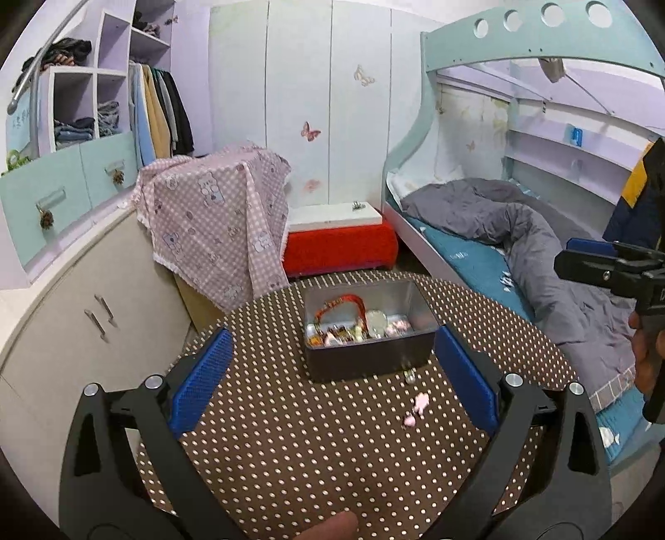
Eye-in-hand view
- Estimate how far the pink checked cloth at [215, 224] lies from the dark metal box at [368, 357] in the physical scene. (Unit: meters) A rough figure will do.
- approx 0.84 meters
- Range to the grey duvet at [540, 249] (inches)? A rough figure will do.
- Estimated at 28 inches.
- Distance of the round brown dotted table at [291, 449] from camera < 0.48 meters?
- yes
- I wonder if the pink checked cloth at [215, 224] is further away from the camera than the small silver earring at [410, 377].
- yes
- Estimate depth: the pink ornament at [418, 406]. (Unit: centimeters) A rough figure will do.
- Its depth is about 22 centimeters.
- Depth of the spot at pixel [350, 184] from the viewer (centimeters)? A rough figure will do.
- It's about 168 centimeters away.
